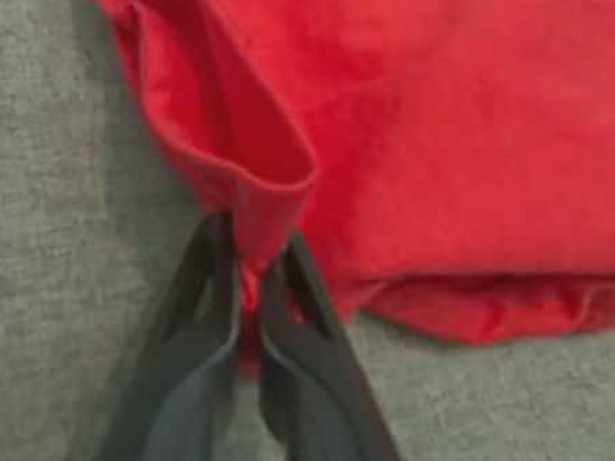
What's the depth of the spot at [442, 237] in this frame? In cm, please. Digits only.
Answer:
12.2
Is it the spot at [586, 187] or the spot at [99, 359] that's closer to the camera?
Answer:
spot at [99, 359]
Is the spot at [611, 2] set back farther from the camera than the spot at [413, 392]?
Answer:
Yes
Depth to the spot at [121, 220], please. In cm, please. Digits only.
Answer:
10.2
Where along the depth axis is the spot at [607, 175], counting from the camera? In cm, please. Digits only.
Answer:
14.9
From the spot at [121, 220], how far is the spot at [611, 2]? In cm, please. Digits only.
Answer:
14.2
